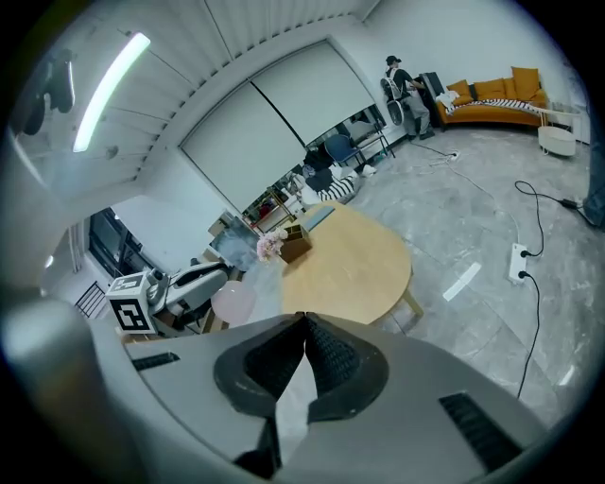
Pixel (257, 189) has a depth from the camera of 2.54 m.
Of pixel (209, 269) and pixel (233, 229), the shallower in depth is pixel (209, 269).
From where the picture was taken, pixel (398, 291) is about 0.32 m away.
The z-distance from the camera to pixel (320, 196) is 2.04 m.
